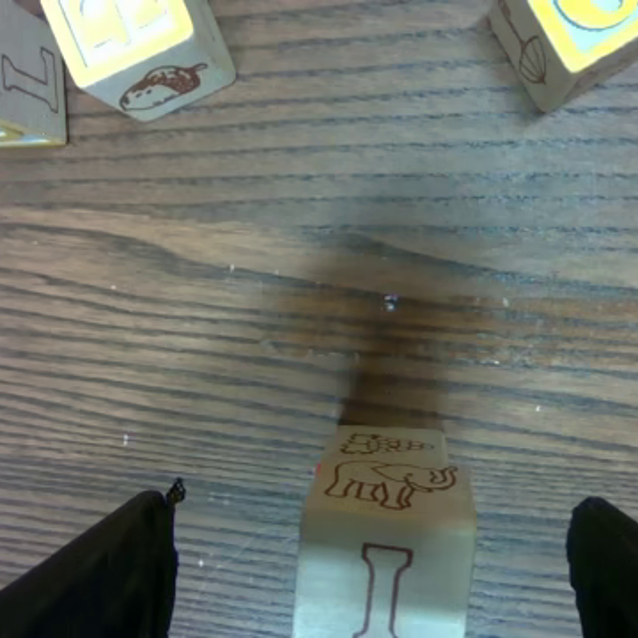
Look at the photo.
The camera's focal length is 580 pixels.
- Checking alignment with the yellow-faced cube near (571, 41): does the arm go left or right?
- The yellow-faced cube near (571, 41) lies to the gripper's right.
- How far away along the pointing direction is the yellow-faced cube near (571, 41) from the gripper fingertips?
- The axial distance from the jaws to the yellow-faced cube near (571, 41) is 6.1 cm.
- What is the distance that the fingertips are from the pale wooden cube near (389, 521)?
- The gap between the jaw tips and the pale wooden cube near (389, 521) is about 0.1 cm.
